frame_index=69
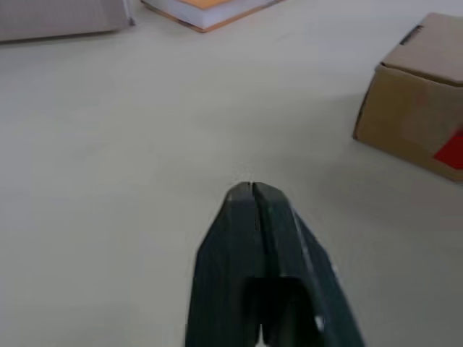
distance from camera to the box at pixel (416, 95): 16.8 cm
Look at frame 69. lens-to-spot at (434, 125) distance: 17.1 cm
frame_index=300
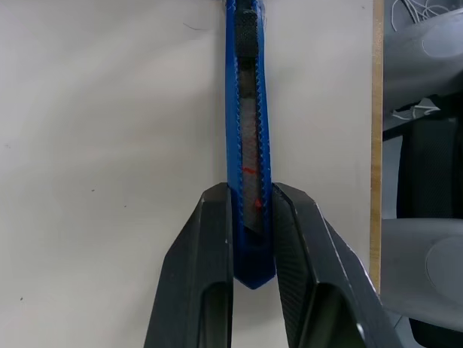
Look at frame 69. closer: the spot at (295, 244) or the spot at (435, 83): the spot at (295, 244)
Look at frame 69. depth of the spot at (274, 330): 6.3 cm
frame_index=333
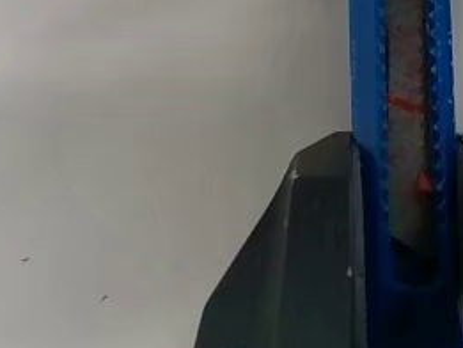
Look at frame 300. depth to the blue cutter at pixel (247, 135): 9.6 cm
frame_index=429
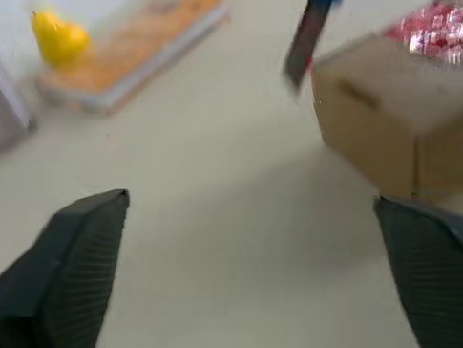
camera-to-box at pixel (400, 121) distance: 16.2 cm
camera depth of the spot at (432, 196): 17.7 cm
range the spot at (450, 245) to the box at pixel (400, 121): 10.5 cm
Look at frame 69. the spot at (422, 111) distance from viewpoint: 17.1 cm
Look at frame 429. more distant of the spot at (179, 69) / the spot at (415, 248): the spot at (179, 69)
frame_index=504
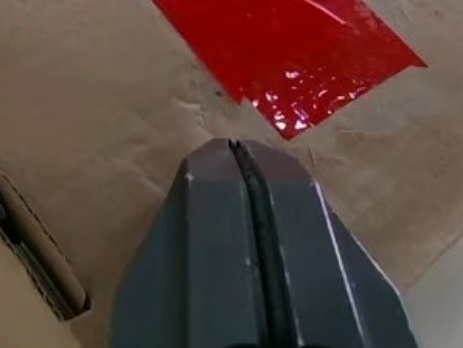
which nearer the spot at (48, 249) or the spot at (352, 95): the spot at (48, 249)
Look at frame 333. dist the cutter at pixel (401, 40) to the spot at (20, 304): 6.4 cm
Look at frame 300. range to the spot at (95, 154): 10.1 cm
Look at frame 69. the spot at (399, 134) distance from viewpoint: 18.8 cm
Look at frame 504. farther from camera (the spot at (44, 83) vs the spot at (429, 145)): the spot at (429, 145)
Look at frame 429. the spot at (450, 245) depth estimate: 6.8 cm
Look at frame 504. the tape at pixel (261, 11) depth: 13.1 cm
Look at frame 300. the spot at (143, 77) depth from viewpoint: 10.6 cm
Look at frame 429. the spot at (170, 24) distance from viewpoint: 44.7 cm
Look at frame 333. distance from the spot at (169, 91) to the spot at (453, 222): 4.6 cm
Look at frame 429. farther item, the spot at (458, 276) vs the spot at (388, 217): the spot at (388, 217)
